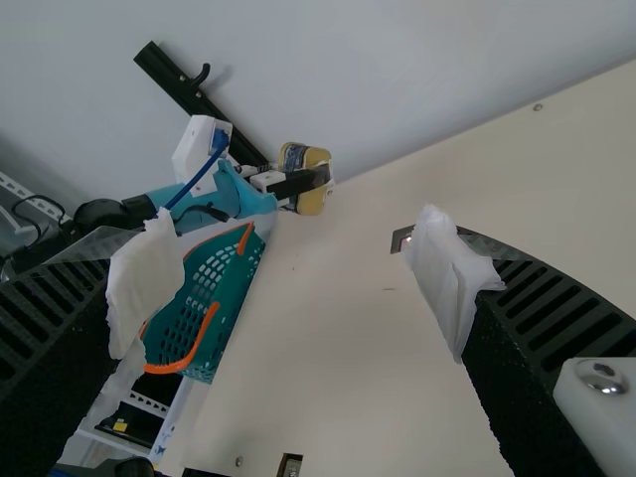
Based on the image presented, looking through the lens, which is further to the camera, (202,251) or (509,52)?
(202,251)

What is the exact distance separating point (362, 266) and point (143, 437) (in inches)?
47.18

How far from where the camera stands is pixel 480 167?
0.632 m

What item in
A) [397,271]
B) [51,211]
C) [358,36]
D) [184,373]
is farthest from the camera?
[51,211]

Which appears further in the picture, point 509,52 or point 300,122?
point 300,122

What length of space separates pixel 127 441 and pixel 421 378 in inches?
55.53

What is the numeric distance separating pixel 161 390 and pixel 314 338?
969 millimetres

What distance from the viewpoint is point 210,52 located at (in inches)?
30.50

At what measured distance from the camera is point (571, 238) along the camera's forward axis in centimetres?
46.3

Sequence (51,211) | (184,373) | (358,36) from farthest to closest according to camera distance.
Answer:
(51,211)
(184,373)
(358,36)

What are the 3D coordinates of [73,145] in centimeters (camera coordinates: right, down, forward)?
(-69.4, -26.1, 109.1)

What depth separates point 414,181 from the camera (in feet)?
2.363

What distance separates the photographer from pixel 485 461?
383 mm

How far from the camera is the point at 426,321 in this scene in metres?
0.523

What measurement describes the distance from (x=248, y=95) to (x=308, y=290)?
43.4 centimetres

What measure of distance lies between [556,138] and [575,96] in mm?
91

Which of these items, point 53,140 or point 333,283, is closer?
point 333,283

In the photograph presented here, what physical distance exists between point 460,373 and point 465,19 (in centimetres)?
54.2

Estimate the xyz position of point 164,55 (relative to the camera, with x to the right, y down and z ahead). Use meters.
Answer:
(-0.313, -0.371, 0.785)

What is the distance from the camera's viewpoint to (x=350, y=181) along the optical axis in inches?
34.17

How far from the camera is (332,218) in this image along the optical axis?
82.3 cm

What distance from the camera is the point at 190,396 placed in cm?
96.5

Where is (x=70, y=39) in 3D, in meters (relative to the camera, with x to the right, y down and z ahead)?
(-0.533, -0.426, 0.826)
